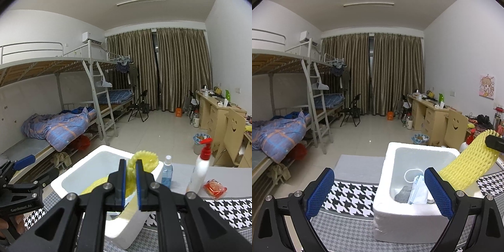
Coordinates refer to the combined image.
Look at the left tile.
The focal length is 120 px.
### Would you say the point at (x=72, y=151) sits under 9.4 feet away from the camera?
Yes.

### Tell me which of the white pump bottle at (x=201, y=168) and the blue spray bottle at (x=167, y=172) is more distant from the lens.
blue spray bottle

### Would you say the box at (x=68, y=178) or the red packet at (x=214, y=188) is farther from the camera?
red packet

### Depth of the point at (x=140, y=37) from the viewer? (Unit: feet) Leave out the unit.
10

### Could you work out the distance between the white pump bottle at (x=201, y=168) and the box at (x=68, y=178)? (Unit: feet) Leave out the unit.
1

